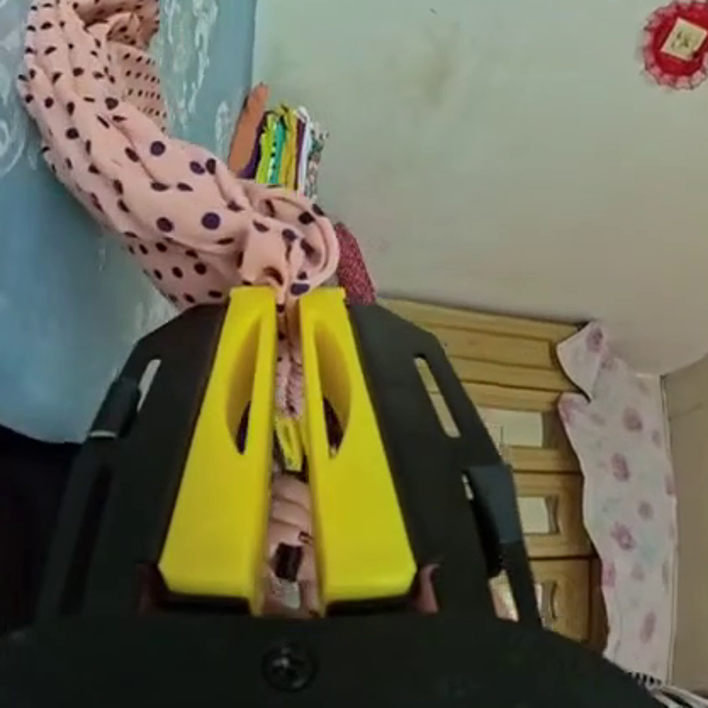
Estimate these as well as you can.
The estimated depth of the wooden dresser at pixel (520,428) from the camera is 2.256 metres.
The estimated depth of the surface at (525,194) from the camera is 1.655 metres.
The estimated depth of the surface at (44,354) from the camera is 0.359 metres.
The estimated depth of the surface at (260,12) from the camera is 1.001 metres.
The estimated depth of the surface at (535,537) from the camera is 2.070 metres.
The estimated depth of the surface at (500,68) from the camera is 1.163 metres.
